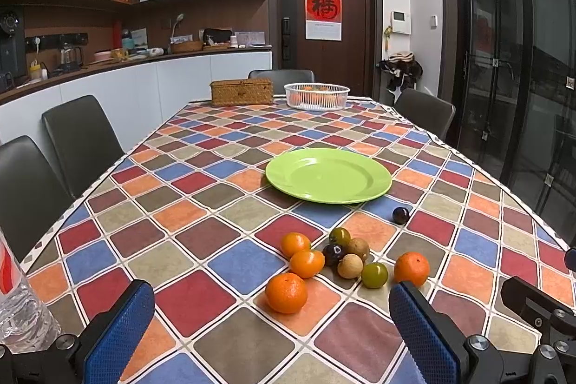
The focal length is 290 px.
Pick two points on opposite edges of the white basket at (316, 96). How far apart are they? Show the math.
True size ~ 23.9 cm
Edge pixels: (285, 95), (347, 98)
Size in the image = sqrt((347 - 285)**2 + (98 - 95)**2) = 62 px
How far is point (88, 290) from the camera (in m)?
0.275
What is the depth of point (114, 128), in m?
1.373
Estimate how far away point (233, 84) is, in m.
1.078
